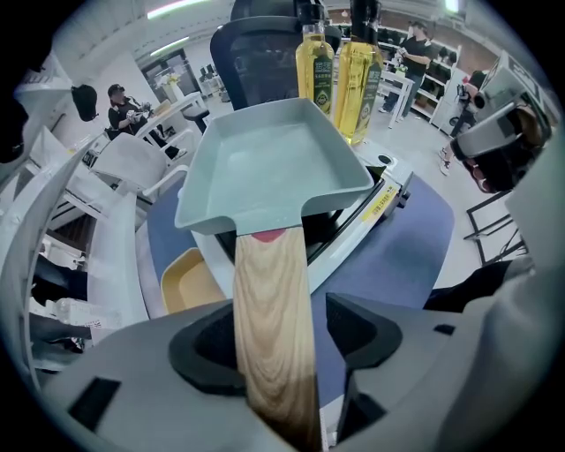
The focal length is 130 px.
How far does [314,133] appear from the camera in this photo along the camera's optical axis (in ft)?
0.496

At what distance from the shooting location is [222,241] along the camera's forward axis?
14.6cm

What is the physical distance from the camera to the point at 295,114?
0.169 meters

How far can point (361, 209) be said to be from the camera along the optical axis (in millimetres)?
144

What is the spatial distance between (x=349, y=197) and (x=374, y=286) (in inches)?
6.27

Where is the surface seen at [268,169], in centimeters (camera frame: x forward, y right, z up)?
(14.5, -1.8, 6.7)

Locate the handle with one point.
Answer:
(271, 318)

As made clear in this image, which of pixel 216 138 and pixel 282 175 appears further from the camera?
pixel 216 138

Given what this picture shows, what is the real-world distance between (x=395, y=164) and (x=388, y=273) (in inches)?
6.95

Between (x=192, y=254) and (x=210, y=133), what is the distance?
196mm

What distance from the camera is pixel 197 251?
0.653ft

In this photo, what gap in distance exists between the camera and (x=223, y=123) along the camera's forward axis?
0.168m

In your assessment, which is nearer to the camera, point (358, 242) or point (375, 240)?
point (358, 242)

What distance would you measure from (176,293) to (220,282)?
14.0cm

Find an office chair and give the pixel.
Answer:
[260,52]

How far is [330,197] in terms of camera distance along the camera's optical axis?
101 millimetres

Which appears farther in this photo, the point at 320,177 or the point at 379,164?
the point at 379,164

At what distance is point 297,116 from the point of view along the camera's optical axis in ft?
0.559

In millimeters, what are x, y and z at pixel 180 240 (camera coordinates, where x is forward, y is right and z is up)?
(248, -228, -27)
